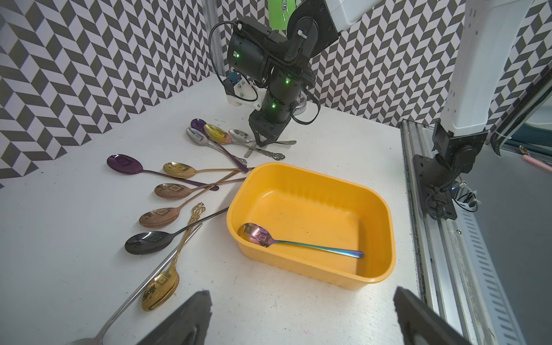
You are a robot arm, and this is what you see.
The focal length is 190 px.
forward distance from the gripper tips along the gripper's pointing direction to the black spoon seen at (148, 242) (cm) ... 14.8
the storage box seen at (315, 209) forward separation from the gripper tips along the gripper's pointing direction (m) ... 0.251
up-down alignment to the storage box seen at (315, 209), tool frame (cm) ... 12.3 down
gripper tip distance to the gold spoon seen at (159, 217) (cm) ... 29.8
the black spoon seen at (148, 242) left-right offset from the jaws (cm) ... 20.3 to the left
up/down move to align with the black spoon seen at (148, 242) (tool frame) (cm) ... 10.7 down
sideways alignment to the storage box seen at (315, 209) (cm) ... 4.9 to the right
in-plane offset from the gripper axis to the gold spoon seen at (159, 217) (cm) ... 20.9 to the left, then 9.7 down
